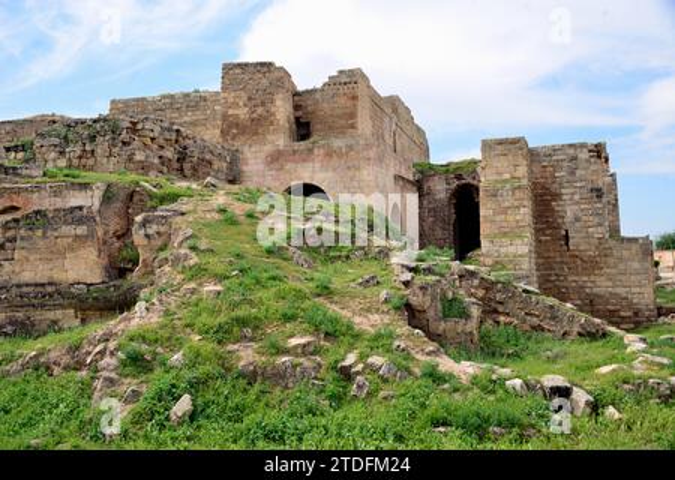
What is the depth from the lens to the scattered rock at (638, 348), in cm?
921.1
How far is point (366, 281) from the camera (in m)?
9.44
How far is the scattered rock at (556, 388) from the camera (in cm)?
703.1
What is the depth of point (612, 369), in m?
7.86
